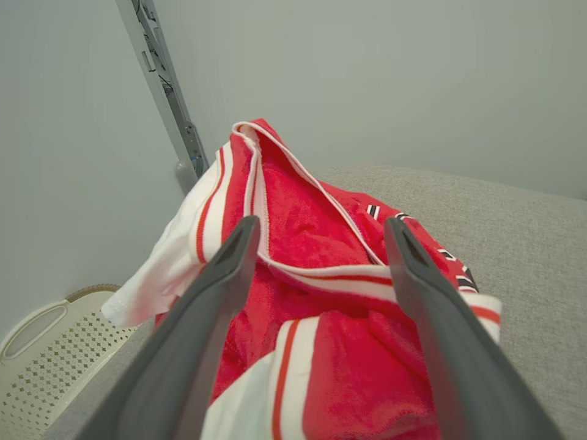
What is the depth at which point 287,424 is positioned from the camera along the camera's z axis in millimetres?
81

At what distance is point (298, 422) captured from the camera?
0.261 ft

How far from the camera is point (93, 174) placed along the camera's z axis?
1.707ft

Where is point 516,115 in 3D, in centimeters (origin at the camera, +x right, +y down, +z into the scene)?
(39.4, -18.5, 48.9)

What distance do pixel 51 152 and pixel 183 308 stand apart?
52.8cm

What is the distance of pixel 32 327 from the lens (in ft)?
1.65

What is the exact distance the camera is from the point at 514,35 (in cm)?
42.3

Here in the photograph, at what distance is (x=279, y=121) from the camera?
73.2 cm

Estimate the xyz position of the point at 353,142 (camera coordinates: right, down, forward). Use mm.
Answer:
(139, -180, 678)

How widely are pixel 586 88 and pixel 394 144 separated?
0.33 meters

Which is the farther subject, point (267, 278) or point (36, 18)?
point (36, 18)

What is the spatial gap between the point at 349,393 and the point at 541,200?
0.30 metres

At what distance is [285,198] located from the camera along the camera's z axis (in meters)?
0.17

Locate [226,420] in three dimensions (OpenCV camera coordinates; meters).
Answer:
(-0.023, 0.070, 0.106)

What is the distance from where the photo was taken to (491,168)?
567 millimetres

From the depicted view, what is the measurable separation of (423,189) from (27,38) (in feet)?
1.78

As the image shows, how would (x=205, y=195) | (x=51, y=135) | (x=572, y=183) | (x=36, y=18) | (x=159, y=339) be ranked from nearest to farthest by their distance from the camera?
(x=159, y=339) < (x=205, y=195) < (x=36, y=18) < (x=51, y=135) < (x=572, y=183)

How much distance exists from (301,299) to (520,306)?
0.16 meters

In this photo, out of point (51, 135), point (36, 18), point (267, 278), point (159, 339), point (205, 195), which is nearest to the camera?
point (159, 339)

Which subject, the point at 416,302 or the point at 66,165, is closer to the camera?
the point at 416,302

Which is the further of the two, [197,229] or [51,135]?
[51,135]

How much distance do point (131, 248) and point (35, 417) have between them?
0.31m

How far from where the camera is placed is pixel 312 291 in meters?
0.12
